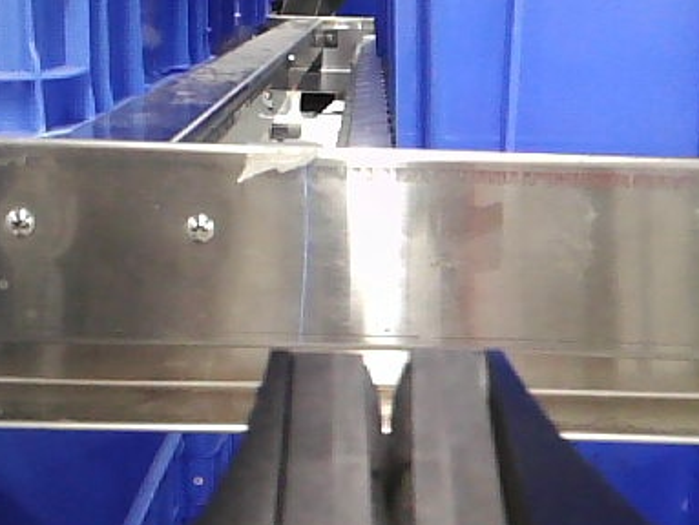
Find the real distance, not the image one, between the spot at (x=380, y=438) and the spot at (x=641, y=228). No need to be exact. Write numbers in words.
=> twenty-two centimetres
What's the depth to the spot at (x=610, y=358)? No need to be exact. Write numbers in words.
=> thirty-one centimetres
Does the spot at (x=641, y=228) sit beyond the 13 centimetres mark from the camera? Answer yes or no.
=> yes
